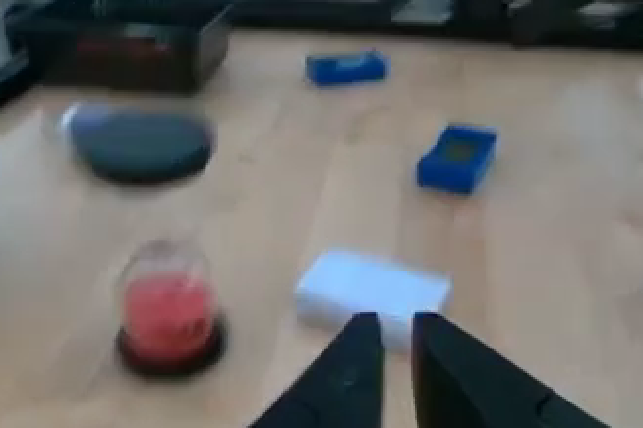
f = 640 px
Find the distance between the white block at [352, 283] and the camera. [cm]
27.8 centimetres.

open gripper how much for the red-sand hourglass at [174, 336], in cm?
3.6 centimetres.

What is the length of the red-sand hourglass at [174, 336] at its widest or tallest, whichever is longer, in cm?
5.4 centimetres.

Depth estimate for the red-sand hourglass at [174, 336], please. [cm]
24.6 centimetres.

